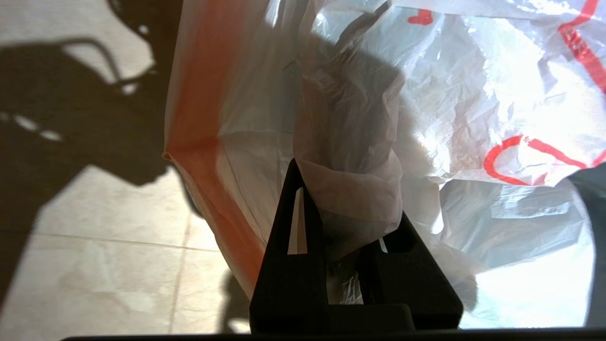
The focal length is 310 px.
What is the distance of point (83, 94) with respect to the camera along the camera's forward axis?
31.7cm

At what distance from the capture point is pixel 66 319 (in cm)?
40.3

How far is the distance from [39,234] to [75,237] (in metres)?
0.037

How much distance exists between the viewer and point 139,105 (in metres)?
0.330

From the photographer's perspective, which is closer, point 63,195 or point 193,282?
point 63,195

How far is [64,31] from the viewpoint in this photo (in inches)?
11.63

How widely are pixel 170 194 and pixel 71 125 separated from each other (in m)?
0.124

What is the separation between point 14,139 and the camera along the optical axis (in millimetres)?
319

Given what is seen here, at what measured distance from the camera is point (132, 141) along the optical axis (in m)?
0.342

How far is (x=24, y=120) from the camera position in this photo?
315 mm

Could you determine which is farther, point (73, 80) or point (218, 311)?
point (218, 311)

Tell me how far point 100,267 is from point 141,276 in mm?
49

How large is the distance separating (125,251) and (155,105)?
0.624 feet

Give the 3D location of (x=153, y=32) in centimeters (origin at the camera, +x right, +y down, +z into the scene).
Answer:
(-15.2, -14.5, 30.9)

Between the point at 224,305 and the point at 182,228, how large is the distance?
143mm

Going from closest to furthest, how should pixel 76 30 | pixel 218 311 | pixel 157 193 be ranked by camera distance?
pixel 76 30 < pixel 157 193 < pixel 218 311

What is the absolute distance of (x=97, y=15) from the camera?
296 mm

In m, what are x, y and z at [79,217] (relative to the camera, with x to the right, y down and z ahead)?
(-0.264, 0.049, 0.359)

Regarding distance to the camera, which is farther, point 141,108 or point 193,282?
point 193,282

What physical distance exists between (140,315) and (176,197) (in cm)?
19.1

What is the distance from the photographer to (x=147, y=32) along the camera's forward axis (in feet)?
1.010

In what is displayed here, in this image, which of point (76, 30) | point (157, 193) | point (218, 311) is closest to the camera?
point (76, 30)

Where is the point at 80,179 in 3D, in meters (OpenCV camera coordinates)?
(-0.252, 0.004, 0.345)
